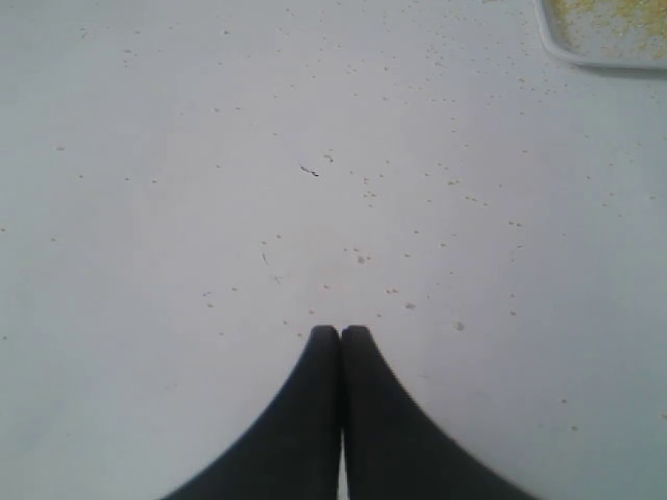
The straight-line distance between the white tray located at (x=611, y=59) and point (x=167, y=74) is 32.5 cm.
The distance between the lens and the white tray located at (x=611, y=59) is 37.1 cm.
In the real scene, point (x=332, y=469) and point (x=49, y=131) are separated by 35.6 cm, point to point.
